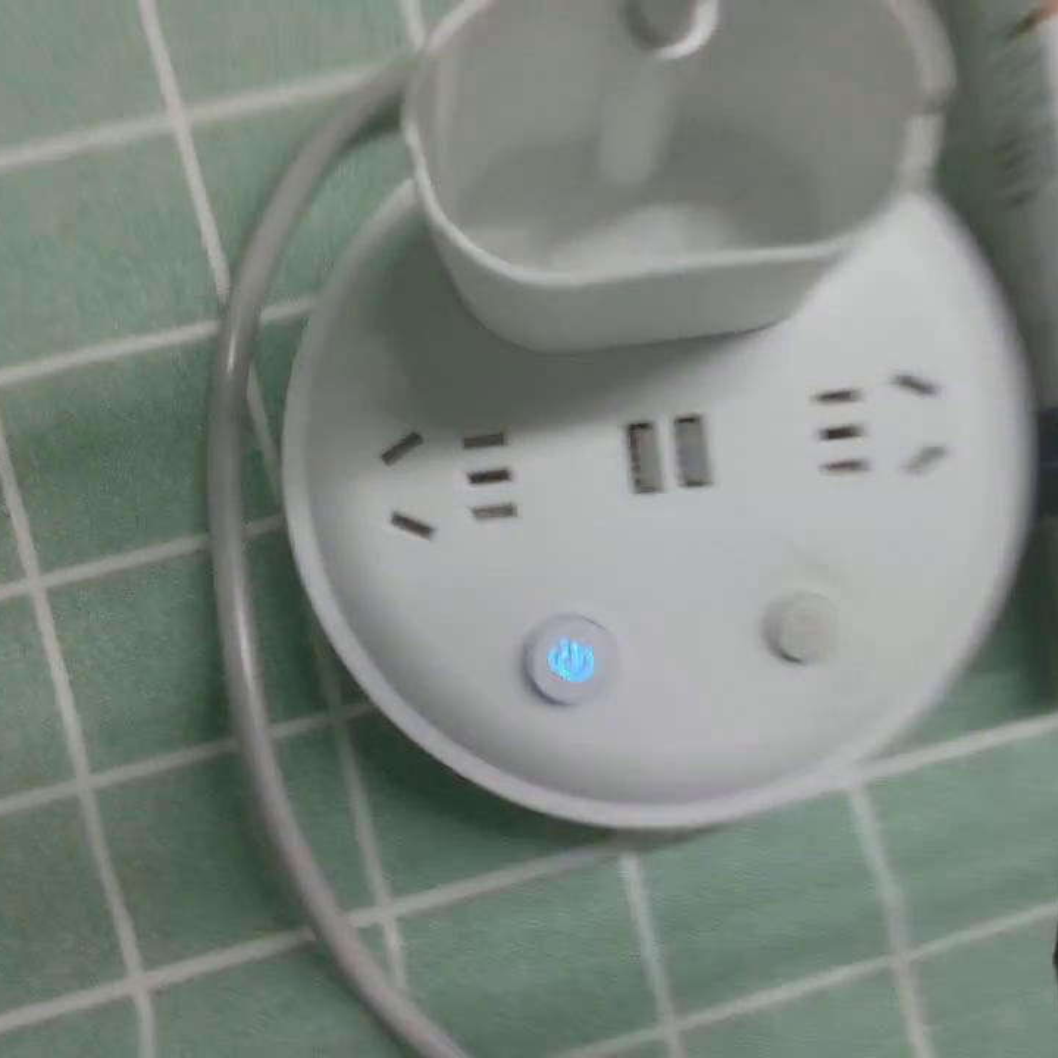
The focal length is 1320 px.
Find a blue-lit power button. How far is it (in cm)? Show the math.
Pixel: (569, 644)
Edges: (525, 660), (616, 660)
Span in the image = 616 - 525 = 91 px
Real span ≈ 1.7 cm
Depth = focal length * real span / span in the image = 1320 * 1.7 / 91 = 24.7 cm
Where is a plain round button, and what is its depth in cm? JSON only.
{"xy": [804, 626], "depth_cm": 24.6}
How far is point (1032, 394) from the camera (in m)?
0.26
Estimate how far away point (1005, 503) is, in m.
0.26
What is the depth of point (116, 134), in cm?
26.4
